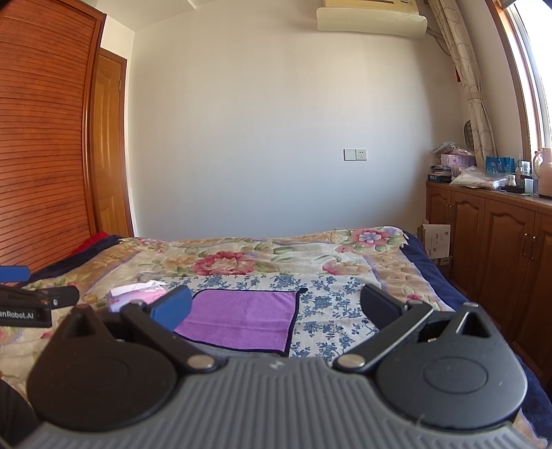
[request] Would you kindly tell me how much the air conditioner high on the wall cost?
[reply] I'm sorry, but I can't tell its price from a photo.
[request] What distance is the spot at pixel column 242, row 318 from the camera at? Answer in a sentence.
[reply] I'd say 0.55 metres.
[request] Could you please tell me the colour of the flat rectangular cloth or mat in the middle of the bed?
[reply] Purple with a dark border
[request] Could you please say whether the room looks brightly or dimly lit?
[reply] Brightly lit, with daylight
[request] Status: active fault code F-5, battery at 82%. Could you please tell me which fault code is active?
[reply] The active fault code is F-5.
